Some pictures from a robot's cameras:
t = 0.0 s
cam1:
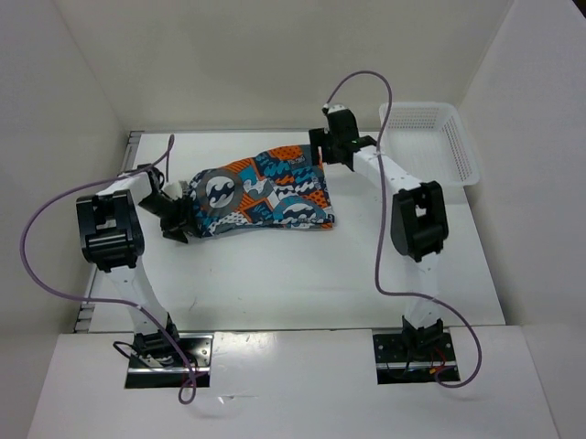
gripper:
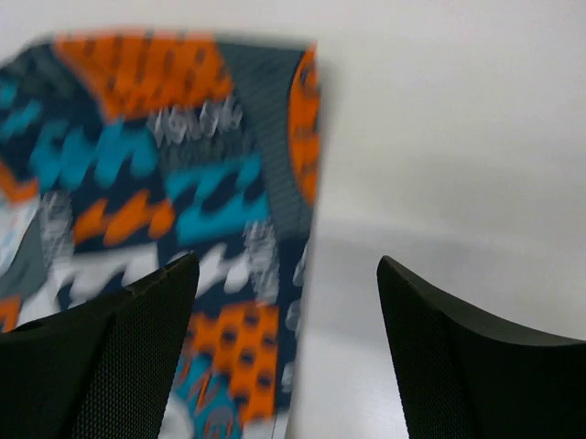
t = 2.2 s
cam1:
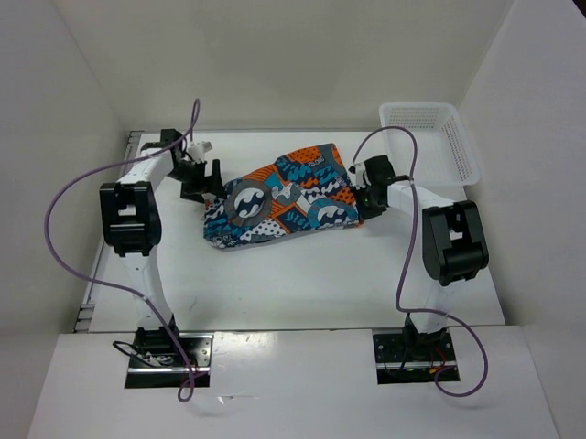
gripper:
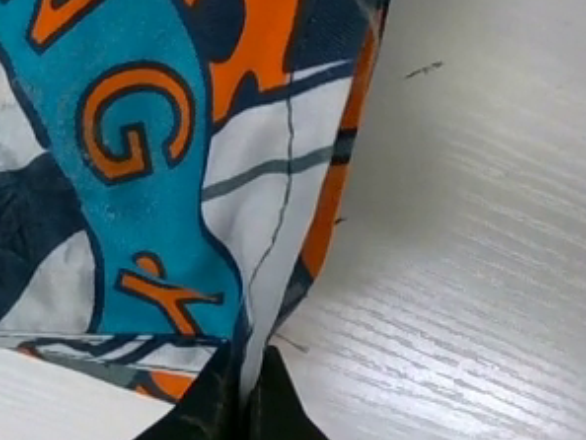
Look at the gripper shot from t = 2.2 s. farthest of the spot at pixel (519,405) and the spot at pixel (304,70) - The spot at pixel (519,405).
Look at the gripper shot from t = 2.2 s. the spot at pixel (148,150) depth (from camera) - 146 millimeters.
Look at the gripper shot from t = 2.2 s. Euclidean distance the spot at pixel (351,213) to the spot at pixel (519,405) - 58 millimeters.
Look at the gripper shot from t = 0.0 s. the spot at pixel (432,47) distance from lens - 246 millimeters.
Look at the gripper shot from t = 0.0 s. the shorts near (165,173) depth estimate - 252 millimeters.
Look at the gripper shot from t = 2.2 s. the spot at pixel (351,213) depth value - 155 millimeters.
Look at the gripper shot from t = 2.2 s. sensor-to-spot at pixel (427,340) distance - 164 millimeters.
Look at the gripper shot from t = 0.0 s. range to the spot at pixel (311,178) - 249 millimeters.
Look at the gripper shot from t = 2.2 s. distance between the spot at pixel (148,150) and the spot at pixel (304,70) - 33 millimeters.
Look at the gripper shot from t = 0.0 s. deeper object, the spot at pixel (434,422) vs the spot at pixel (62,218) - The spot at pixel (62,218).
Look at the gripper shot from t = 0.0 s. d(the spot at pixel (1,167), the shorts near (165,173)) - 114 millimeters.
